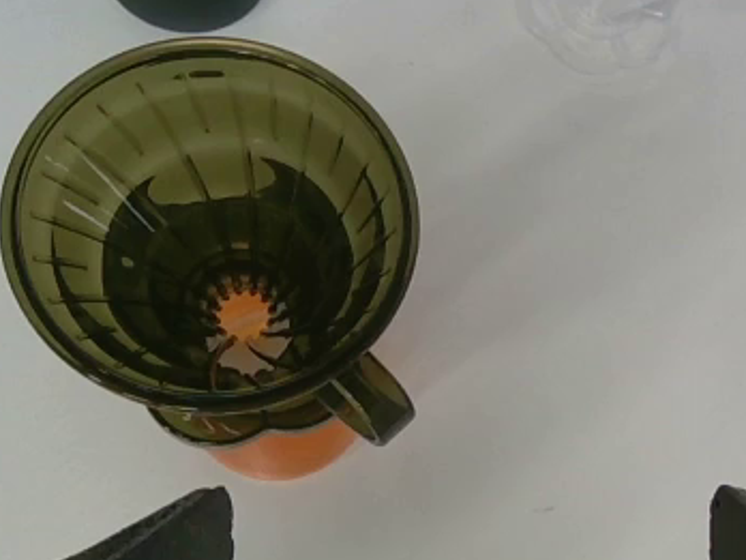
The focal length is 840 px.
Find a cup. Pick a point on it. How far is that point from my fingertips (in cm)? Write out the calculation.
Where the fingertips would meet: pixel (467, 503), depth ≈ 14.9 cm
Cup: pixel (211, 209), depth ≈ 26.6 cm
Forward = object depth − fingertip depth = 26.6 − 14.9 = 11.7 cm
Right of the fingertips ≈ -8.3 cm
Down from the fingertips ≈ -8.0 cm
Straight-line distance = √(forward² + right² + down²) = √(11.7² + (-8.3)² + (-8.0)²) = 16.4 cm
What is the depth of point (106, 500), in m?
0.389
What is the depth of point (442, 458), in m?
0.420
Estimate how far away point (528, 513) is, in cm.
42.2
